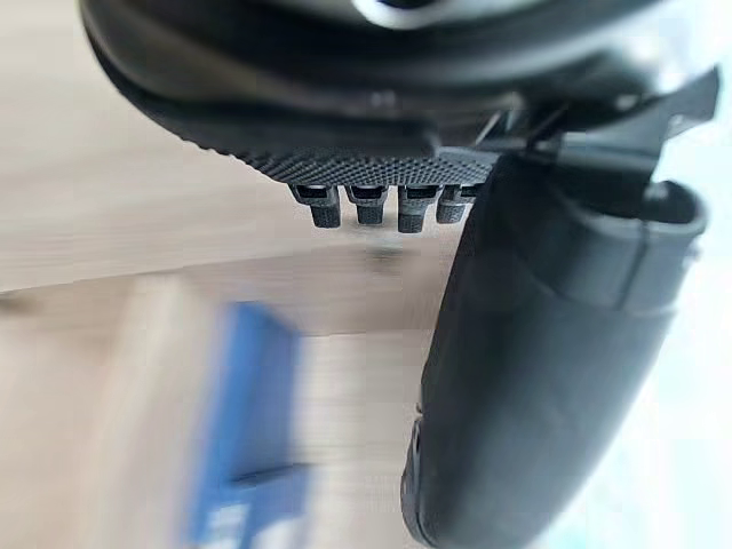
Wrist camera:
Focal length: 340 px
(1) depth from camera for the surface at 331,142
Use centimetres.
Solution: 5.1 cm
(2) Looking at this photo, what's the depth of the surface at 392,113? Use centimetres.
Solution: 4.5 cm
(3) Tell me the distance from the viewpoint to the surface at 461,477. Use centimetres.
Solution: 6.4 cm
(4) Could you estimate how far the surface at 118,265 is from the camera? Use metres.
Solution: 0.337 m
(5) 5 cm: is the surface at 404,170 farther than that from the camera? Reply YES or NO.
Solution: YES
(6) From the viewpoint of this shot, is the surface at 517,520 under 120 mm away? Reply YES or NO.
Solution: YES
